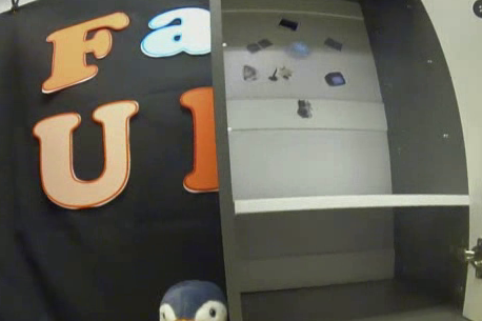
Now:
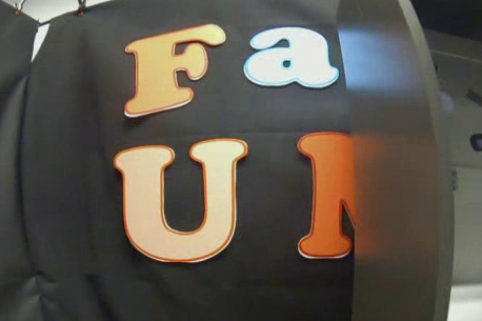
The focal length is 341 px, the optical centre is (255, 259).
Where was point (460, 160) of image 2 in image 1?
[312, 94]
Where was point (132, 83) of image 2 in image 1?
[49, 66]
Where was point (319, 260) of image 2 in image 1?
[201, 193]
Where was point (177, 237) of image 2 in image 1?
[83, 186]
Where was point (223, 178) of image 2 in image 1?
[119, 133]
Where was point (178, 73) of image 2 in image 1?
[87, 54]
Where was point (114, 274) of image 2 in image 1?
[34, 227]
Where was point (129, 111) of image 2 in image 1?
[46, 88]
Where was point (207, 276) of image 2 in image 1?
[110, 218]
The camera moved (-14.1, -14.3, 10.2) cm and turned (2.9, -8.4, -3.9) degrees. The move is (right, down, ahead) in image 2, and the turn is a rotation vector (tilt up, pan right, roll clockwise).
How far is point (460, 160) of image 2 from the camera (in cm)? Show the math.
Match in image 1: (312, 94)
Lens distortion: too large to triangulate
Depth by eye: about 53.5 cm
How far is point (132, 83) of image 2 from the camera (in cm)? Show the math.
Match in image 1: (49, 66)
Lens distortion: too large to triangulate
Depth by eye: about 73.3 cm
